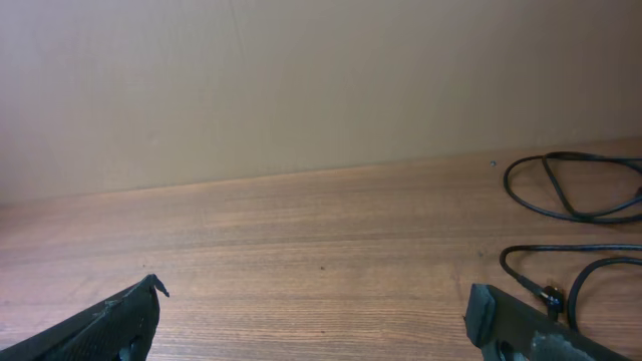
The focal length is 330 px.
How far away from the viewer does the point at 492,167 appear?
0.53m

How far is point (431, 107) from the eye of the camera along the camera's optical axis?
0.57 metres

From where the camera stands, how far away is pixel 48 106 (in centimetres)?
67.0

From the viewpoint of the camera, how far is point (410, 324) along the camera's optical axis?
0.975ft

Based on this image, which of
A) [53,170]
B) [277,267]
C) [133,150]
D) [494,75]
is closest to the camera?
[277,267]

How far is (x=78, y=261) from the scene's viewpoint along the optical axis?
49.7cm

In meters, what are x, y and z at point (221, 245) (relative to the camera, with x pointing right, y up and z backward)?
(-0.139, -0.094, -0.468)

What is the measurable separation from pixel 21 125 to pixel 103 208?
268mm

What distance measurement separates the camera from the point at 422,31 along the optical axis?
51.9cm

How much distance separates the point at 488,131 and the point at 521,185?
14.0cm

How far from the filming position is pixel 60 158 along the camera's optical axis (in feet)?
2.38

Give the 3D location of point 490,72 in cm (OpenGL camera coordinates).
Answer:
(28.4, 17.7, -53.2)

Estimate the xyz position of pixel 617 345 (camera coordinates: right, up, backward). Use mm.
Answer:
(230, -127, -248)

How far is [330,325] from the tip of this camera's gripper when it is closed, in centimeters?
24.1

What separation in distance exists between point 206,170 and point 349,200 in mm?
337

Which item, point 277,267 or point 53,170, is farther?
point 53,170

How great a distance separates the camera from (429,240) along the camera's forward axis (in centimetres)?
39.9

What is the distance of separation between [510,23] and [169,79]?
0.59 metres

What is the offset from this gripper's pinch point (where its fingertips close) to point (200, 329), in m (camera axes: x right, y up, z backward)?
(-0.121, -0.120, -0.240)

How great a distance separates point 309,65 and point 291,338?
0.43m

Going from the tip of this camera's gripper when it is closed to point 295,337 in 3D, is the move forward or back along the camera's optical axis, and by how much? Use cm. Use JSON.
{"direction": "forward", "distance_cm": 21.1}

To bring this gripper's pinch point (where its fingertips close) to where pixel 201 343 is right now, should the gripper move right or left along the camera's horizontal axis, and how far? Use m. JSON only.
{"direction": "left", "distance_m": 0.115}

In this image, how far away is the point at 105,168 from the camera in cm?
72.0

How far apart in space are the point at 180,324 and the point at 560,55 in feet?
2.15

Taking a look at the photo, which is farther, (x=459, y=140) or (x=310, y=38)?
(x=459, y=140)

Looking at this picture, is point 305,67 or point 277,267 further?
point 305,67

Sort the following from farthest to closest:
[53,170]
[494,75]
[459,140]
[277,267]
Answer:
[53,170]
[459,140]
[494,75]
[277,267]
